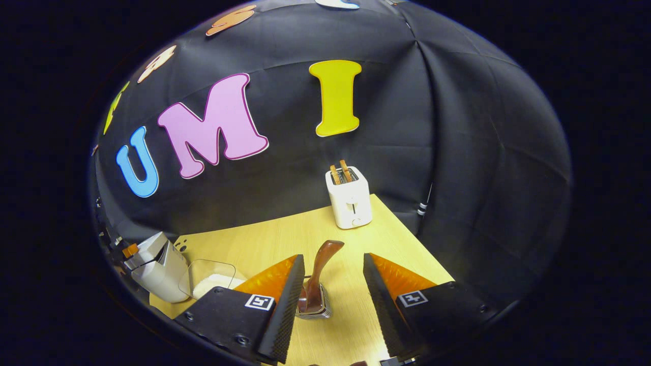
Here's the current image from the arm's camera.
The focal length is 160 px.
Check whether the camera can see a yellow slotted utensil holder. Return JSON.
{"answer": false}
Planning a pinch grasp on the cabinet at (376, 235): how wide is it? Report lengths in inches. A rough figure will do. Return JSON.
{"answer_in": null}
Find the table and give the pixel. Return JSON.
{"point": [285, 239]}
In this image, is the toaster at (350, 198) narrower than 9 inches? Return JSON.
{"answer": true}
